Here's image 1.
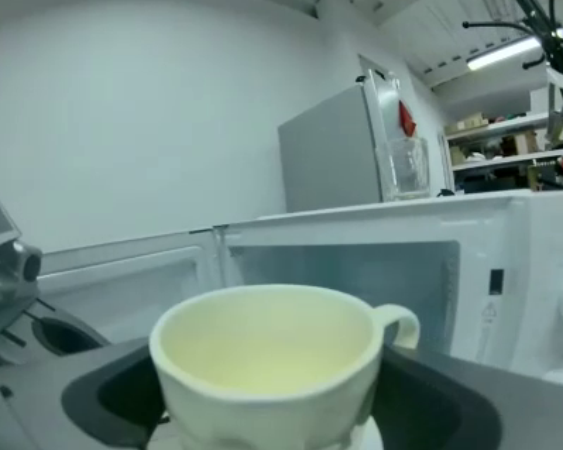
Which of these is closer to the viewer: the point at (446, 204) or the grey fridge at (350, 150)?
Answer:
point at (446, 204)
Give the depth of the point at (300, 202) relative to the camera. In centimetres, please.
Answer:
102
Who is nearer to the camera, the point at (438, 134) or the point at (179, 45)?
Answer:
point at (179, 45)
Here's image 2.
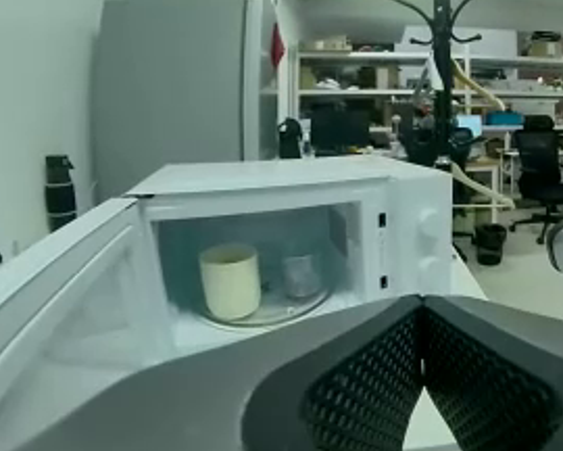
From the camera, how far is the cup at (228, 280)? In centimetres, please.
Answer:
49
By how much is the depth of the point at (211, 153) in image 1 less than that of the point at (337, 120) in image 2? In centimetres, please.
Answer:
215
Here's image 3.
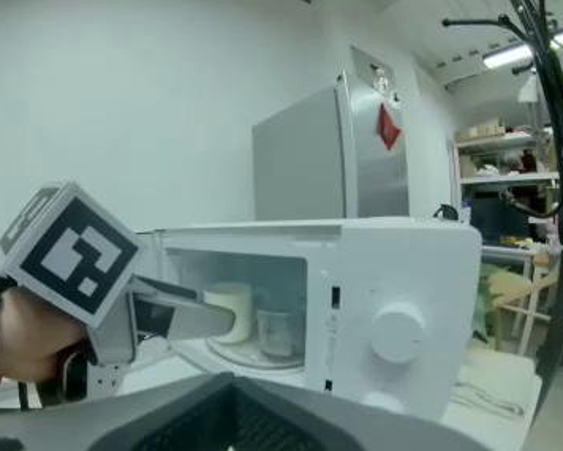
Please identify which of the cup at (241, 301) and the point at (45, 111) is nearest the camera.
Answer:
cup at (241, 301)
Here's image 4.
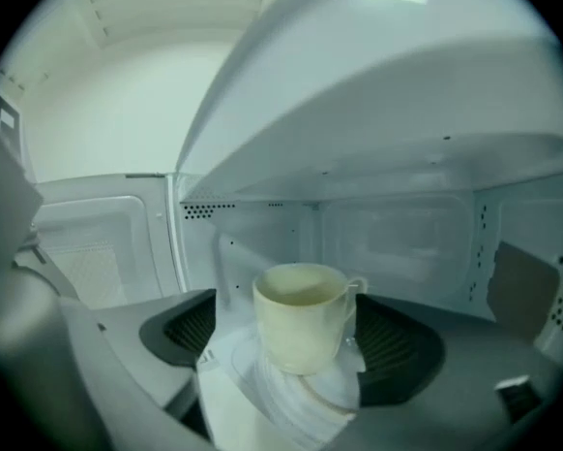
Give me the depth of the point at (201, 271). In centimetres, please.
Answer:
14
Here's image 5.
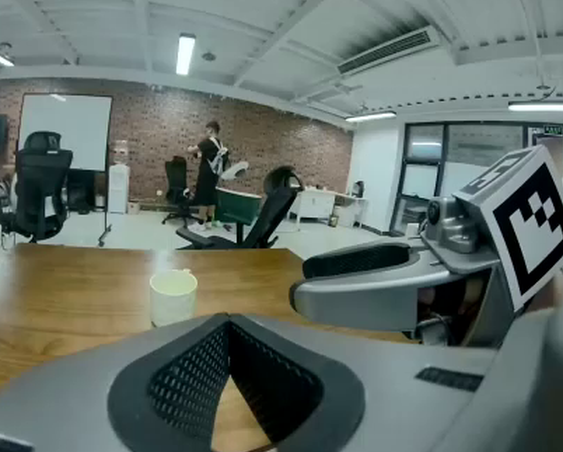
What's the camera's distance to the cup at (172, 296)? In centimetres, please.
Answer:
32
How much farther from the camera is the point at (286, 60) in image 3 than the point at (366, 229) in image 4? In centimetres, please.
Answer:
117
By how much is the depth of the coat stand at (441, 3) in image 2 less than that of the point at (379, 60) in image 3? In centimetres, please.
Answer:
93
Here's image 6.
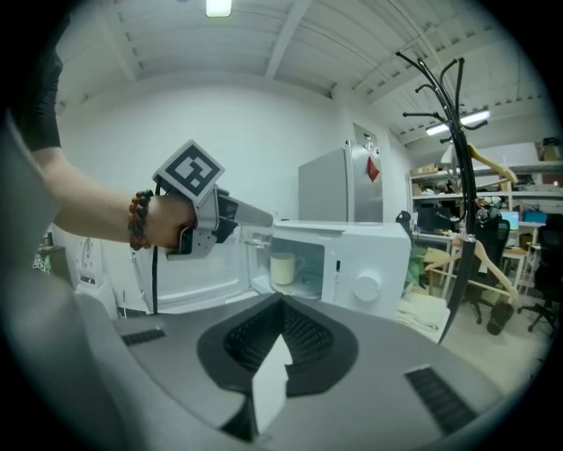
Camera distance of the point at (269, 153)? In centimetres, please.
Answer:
115
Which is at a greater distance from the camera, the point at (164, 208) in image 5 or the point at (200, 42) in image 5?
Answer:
point at (164, 208) in image 5
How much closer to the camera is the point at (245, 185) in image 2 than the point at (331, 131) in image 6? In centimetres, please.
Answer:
94
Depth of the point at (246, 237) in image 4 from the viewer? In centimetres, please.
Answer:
20
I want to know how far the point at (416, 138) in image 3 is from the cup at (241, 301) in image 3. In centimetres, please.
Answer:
205
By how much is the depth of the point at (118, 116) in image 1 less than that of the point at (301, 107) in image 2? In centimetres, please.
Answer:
293
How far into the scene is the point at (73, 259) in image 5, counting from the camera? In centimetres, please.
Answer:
40
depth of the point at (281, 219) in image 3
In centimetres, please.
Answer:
105
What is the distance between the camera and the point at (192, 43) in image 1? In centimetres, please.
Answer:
92
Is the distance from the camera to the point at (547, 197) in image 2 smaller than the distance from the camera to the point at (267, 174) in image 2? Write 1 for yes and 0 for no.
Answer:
0
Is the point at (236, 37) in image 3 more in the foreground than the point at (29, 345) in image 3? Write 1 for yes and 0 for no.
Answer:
0
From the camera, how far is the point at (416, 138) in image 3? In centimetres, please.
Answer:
184
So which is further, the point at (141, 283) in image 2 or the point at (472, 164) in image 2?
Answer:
point at (472, 164) in image 2
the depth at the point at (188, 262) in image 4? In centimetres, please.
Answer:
13
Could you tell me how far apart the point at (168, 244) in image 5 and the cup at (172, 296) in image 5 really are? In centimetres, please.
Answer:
244
